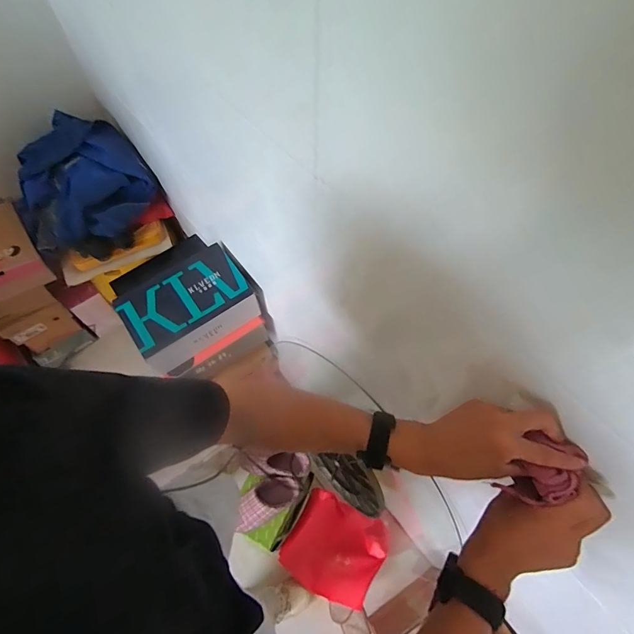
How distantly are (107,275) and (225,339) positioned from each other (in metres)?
0.690

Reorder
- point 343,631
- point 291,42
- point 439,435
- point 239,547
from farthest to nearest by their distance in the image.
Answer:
1. point 291,42
2. point 239,547
3. point 343,631
4. point 439,435

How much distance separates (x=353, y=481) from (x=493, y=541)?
0.728 m

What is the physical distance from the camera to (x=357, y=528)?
4.272 feet

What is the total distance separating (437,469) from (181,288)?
0.840 meters

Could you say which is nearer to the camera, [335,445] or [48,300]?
[335,445]

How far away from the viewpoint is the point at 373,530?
4.209 feet

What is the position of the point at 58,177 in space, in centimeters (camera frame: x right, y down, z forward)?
(-88.6, -47.6, 125.0)

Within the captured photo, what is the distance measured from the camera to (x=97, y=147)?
1.265 m

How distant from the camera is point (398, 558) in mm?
1302

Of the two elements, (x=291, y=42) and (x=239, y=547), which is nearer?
(x=239, y=547)

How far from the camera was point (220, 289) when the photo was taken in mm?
1012

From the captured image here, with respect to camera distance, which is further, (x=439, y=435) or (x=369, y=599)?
(x=369, y=599)

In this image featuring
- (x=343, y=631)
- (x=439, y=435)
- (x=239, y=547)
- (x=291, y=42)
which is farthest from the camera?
(x=291, y=42)

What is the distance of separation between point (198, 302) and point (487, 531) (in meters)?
0.841

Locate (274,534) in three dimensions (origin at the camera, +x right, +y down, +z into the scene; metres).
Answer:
(-0.143, 0.737, 1.230)

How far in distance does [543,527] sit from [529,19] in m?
0.665

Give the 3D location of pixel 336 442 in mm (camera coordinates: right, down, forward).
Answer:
(21, 138, 403)

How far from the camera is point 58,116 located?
1.323m

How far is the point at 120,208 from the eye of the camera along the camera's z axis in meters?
1.271

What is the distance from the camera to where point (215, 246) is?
1.071 m

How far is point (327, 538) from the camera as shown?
1313 mm

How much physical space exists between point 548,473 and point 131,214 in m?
1.393
